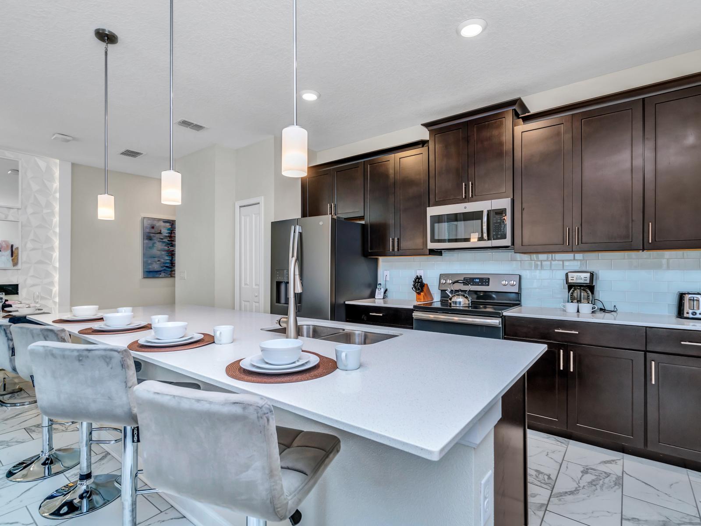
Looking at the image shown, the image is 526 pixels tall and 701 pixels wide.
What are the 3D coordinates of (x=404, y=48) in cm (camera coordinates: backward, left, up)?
(-246, -36, 141)

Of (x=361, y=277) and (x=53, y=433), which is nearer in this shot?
(x=53, y=433)

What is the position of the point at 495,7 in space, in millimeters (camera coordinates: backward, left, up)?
(-2076, -809, 1421)

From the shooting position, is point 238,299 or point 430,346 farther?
point 238,299

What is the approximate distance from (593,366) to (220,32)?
3192 mm

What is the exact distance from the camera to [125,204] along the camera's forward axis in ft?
18.0

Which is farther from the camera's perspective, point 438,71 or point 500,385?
point 438,71

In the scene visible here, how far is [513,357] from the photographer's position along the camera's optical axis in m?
1.37

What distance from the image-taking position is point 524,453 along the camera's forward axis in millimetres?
1597

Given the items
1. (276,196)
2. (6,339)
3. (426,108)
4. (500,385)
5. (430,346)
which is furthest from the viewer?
(276,196)

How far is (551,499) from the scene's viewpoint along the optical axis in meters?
1.97

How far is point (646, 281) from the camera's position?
106 inches

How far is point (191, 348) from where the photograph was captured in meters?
1.55

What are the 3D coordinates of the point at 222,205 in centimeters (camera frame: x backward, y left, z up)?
(-443, 152, 68)

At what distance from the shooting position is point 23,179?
454 centimetres

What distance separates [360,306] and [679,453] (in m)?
2.45

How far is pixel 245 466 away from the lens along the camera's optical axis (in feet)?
2.61

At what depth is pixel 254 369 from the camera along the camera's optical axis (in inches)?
46.4

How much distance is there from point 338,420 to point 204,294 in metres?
4.10

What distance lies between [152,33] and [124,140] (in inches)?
89.9

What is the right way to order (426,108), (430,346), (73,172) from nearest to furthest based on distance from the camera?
(430,346)
(426,108)
(73,172)

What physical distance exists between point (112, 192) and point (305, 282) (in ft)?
11.7

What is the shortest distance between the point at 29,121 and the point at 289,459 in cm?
439
